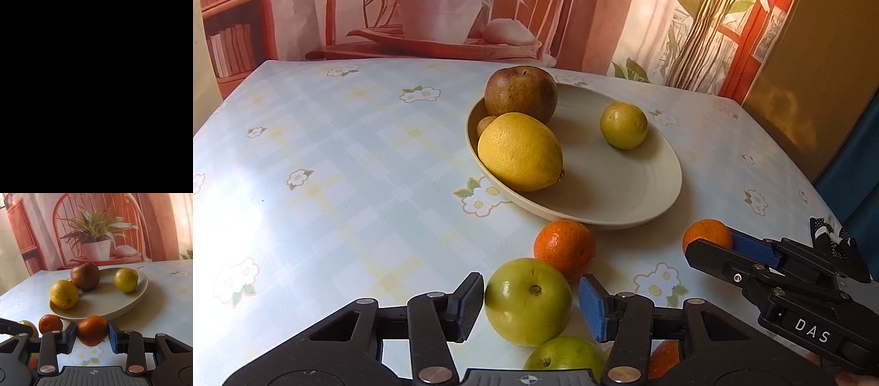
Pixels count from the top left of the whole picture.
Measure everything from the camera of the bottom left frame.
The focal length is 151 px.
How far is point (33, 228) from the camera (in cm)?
70.1
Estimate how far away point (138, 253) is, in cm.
54.4
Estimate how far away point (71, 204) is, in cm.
55.2
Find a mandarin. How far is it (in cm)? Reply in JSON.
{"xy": [92, 330], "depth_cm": 12.8}
